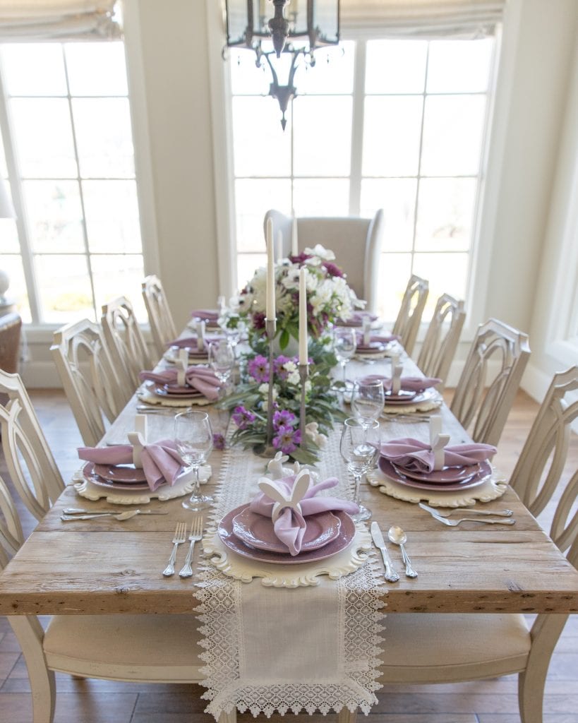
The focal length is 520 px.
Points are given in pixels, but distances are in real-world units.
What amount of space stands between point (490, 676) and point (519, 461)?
1.77 ft

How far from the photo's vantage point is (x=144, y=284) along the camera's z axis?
237 centimetres

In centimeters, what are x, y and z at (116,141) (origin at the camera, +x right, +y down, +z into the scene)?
(-109, -139, 331)

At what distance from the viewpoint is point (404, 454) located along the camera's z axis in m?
1.19

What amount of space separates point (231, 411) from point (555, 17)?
3080 millimetres

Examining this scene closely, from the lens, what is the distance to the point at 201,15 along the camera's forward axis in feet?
9.77

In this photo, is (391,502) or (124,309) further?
(124,309)

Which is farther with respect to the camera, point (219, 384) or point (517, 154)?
point (517, 154)

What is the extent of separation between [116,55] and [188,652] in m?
3.30

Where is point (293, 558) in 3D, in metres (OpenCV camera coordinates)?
(0.01, 0.34, 0.89)

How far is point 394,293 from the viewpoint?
11.8 feet

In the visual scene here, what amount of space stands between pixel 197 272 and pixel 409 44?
1.89m

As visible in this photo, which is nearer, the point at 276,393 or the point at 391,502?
the point at 391,502

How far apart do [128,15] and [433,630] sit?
3377 millimetres

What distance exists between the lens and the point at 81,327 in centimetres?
172

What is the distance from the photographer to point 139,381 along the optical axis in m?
2.11

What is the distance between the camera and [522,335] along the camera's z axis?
1513 mm

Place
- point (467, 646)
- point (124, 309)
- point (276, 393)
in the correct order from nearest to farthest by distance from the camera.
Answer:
1. point (467, 646)
2. point (276, 393)
3. point (124, 309)

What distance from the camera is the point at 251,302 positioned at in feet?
4.83

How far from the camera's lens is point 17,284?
355 centimetres

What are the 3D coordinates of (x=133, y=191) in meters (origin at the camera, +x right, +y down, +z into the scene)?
(-1.00, -1.10, 3.39)

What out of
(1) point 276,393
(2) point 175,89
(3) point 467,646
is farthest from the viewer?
(2) point 175,89

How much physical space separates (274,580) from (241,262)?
2854mm
